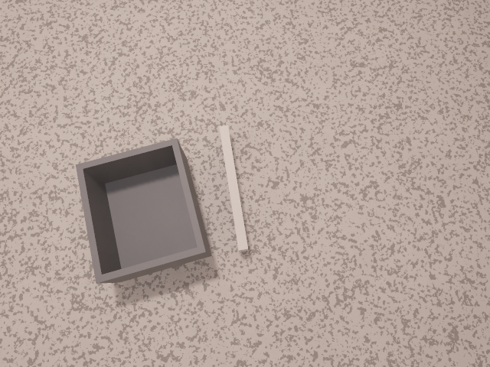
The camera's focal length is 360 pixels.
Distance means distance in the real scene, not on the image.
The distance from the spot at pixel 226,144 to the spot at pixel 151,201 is 8.6 cm.
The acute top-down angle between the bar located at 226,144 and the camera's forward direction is 9°.
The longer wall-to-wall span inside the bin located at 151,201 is 8.6 cm.
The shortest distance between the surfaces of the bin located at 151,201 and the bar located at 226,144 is 2.5 cm.
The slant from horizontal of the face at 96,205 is 90°.
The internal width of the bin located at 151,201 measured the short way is 7.4 cm.
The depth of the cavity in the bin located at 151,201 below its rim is 4.7 cm.
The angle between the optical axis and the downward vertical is 15°.
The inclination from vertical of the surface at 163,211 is 90°.
